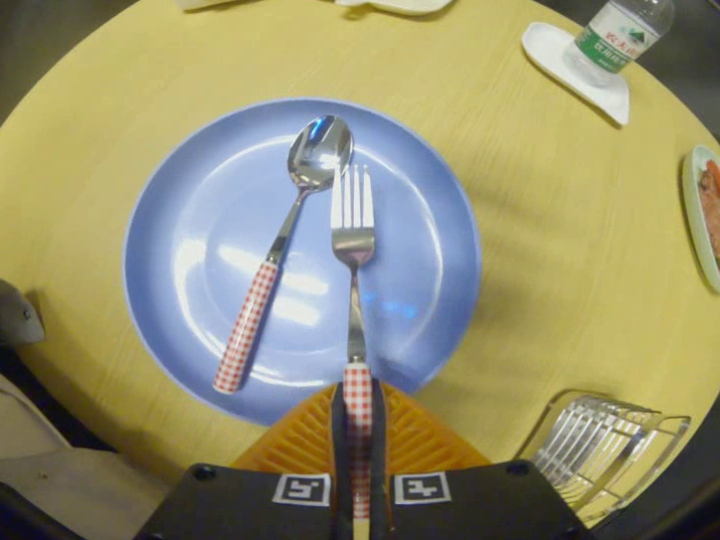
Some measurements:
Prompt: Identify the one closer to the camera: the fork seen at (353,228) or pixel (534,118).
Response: I'd say the fork seen at (353,228).

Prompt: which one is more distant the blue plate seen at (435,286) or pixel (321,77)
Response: Pixel (321,77) lies farther out.

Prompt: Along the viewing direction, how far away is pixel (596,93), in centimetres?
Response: 21.7 cm from the camera.

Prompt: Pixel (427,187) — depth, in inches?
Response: Estimated at 7.4 in.

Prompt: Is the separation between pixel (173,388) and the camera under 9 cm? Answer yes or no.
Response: no

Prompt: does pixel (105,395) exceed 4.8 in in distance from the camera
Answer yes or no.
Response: yes

